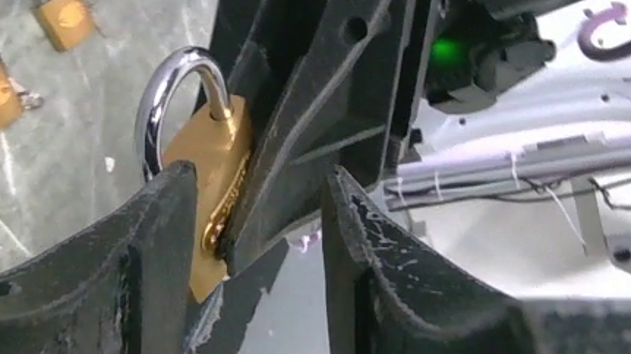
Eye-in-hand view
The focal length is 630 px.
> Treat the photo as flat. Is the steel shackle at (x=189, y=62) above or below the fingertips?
above
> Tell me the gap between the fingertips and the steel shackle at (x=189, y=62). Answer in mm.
33
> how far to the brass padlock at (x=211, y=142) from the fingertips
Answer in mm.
31
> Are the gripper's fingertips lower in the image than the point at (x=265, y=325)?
no
